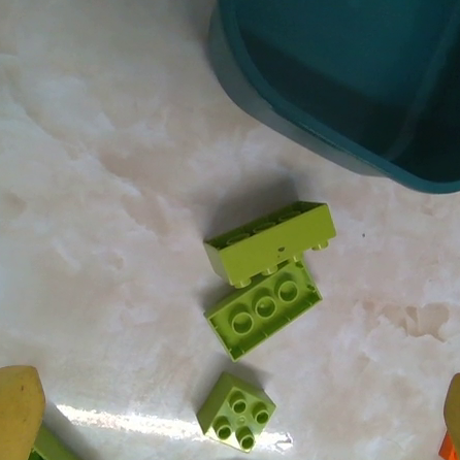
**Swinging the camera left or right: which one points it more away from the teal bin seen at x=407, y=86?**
Left

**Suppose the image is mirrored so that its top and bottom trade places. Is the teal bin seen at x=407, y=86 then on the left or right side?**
Right

